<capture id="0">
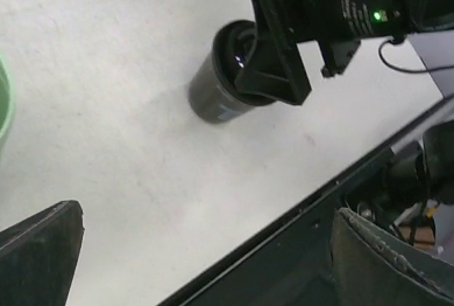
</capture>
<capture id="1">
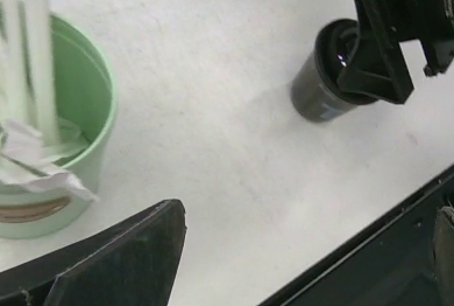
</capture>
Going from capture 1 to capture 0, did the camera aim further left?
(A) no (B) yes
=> (A) no
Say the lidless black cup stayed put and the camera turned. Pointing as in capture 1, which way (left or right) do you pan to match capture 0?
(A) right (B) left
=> (A) right
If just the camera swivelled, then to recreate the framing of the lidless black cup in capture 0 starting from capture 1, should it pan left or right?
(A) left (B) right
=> (B) right
